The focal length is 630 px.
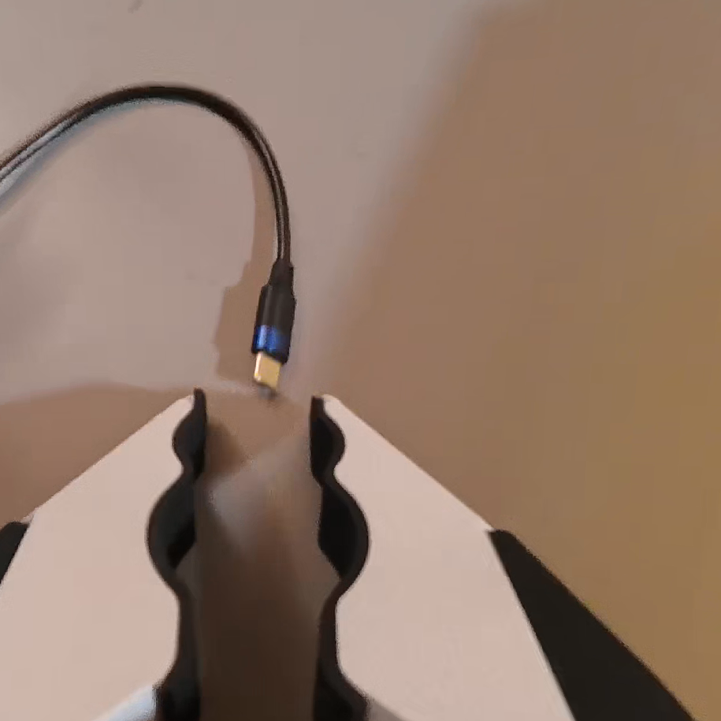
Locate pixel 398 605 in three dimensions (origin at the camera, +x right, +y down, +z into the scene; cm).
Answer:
(0.4, 3.1, 7.9)

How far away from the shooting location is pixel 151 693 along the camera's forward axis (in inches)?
2.42

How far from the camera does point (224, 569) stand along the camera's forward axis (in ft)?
0.470

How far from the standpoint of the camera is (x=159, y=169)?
0.178 meters

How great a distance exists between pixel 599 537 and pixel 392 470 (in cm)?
8.1

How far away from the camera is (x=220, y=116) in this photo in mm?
187

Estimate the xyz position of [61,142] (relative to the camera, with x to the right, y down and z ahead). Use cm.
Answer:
(-8.5, -6.0, 17.5)

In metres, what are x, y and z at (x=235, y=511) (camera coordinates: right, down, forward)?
(-0.032, 0.037, 0.149)

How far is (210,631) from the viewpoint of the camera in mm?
138

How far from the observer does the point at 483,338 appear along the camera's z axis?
177 mm

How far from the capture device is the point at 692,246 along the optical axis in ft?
0.647

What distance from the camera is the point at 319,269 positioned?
0.176 metres

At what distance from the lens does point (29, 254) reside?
0.162 metres
